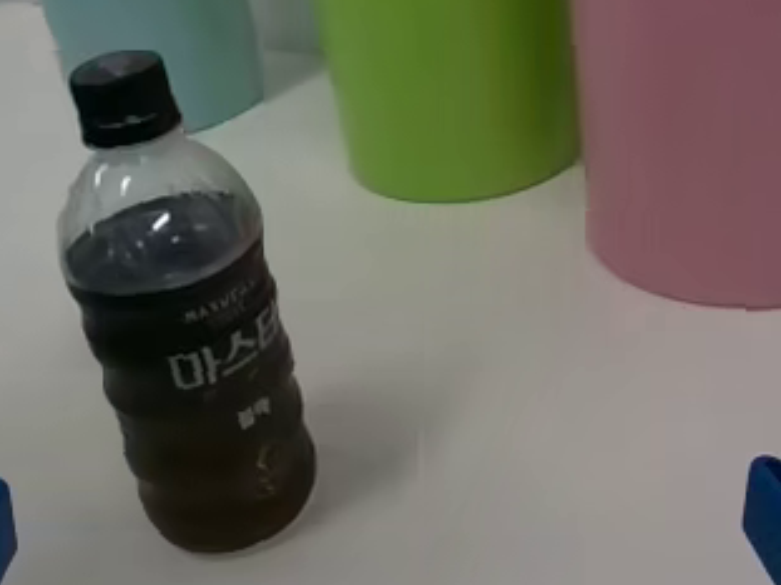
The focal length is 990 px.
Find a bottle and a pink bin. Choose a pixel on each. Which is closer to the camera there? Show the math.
Bottle: at (192, 312), depth ≈ 31.5 cm
Pink bin: at (747, 23), depth ≈ 39.5 cm
Compare the depths: 31.5 < 39.5
Closer: bottle
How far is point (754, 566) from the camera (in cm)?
33.1
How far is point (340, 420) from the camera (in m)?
0.43
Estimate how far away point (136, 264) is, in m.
0.31
